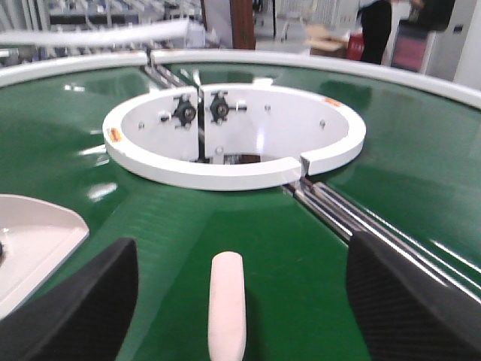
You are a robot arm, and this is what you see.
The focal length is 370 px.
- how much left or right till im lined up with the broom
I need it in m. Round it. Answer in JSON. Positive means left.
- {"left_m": 0.01}
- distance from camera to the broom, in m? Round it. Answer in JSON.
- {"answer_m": 0.39}
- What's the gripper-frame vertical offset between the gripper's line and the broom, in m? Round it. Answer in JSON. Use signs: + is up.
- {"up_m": -0.20}
